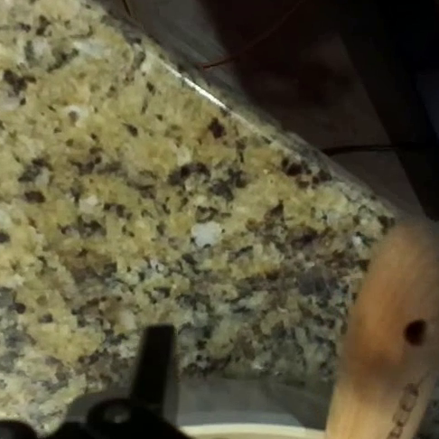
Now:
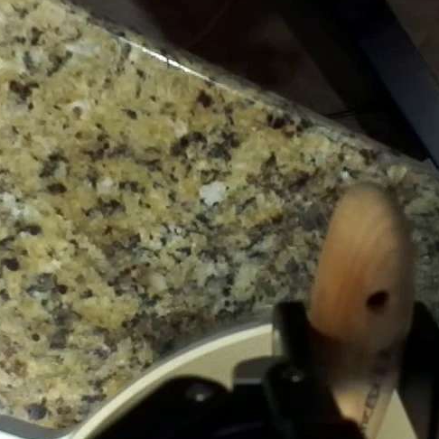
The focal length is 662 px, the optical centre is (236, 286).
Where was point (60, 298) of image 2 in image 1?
[15, 317]
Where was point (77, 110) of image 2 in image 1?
[73, 115]
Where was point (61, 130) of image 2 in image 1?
[52, 134]
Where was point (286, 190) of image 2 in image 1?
[288, 245]
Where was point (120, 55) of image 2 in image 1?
[132, 63]
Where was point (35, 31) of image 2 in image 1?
[43, 20]
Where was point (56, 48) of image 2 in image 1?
[62, 43]
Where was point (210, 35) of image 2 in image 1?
[264, 44]
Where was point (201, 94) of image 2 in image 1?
[214, 122]
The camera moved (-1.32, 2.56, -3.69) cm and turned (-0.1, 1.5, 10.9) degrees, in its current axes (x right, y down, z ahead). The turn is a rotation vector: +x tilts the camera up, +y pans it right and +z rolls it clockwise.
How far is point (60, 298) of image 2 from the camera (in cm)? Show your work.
In image 1: (15, 317)
Lens distortion: small
Without the rotation = (15, 317) rotated by (0.1, -1.5, -10.9) degrees = (6, 359)
Disparity in y = 359 - 298 = 61 px
Pixels from centre = 359 - 286 = 73 px
Depth = (focal length × move down - pixels from centre × move ahead) / disparity = (662 × 2.56 - 73 × (-3.69)) / 61 = (1694.72 - (-269.37)) / 61 = 1964.09 / 61 = 32.2 cm
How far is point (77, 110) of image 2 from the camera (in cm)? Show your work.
In image 1: (73, 115)
Lens distortion: small
Without the rotation = (73, 115) rotated by (0.1, -1.5, -10.9) degrees = (25, 148)
Disparity in x = 25 - 77 = -52 px
Pixels from centre = 25 - 236 = -211 px
Depth = (focal length × move right - pixels from centre × move ahead) / disparity = (662 × (-1.32) - (-211) × (-3.69)) / (-52) = (-873.84 - 778.59) / (-52) = -1652.43 / (-52) = 31.8 cm
